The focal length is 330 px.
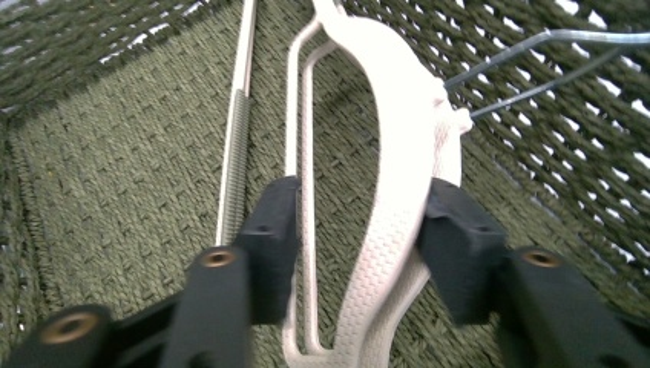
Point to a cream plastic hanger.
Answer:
(399,190)

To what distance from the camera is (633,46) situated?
100 mm

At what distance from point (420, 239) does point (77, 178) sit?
233mm

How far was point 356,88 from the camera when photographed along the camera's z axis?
0.215 m

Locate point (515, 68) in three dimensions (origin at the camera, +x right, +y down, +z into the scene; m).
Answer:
(0.081, -0.049, 0.141)

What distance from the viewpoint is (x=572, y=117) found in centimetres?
13.3

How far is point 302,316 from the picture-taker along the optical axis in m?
0.167

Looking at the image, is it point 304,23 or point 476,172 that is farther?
point 304,23

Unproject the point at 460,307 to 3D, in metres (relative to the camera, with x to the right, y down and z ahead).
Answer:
(0.031, 0.028, 0.075)

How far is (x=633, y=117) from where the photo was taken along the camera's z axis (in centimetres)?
11.3

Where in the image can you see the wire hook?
(549, 37)

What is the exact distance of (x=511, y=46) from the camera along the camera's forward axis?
0.446 ft

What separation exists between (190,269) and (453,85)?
0.163 meters

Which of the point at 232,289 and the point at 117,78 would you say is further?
the point at 117,78

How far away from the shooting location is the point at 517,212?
0.174 meters

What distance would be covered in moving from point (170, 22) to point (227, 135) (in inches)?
4.83

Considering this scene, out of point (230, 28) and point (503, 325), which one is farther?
point (230, 28)

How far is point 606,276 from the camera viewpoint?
0.156m

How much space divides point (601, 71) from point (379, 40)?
8.1cm
